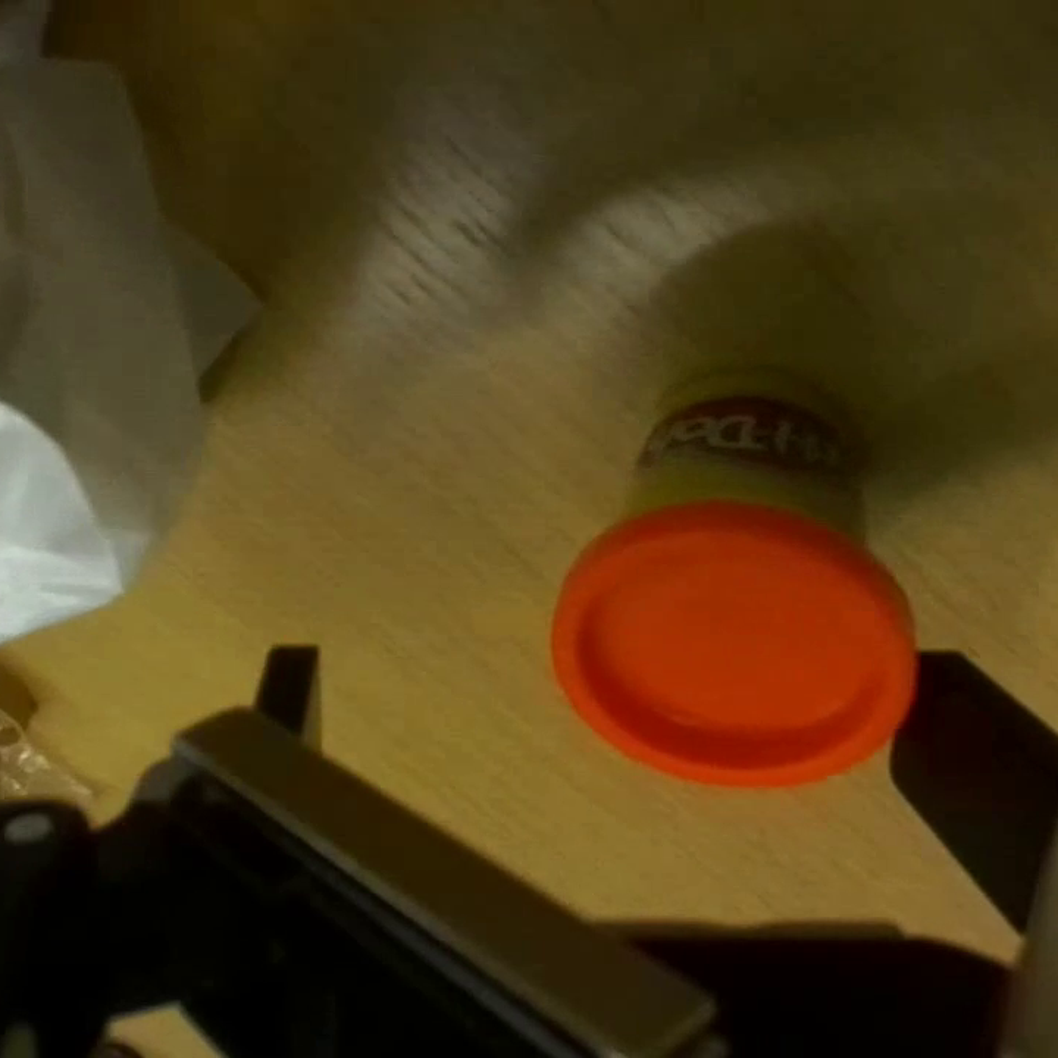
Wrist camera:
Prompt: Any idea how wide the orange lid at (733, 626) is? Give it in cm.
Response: Around 4.7 centimetres, I'd say.

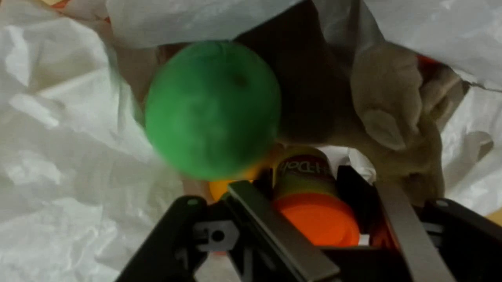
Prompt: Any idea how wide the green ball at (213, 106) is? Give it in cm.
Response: Around 7.6 centimetres, I'd say.

